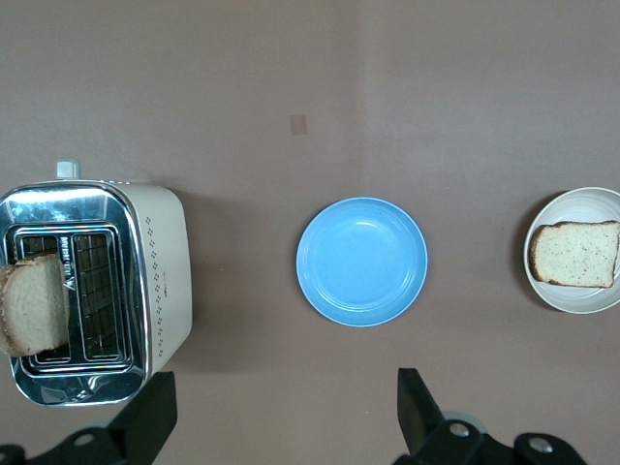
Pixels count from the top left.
toward the toaster at (117, 232), the camera-relative depth direction for the toast slice at (573, 254): closer
For the plate at (362, 257) to get to the toaster at (117, 232), it must be dragged across the image to the left.
Which way the toast slice at (573, 254) moves to reach the plate at (362, 257), left or right in the image: left.
the plate at (362, 257) is the destination; in depth from the camera, the toaster at (117, 232) goes farther
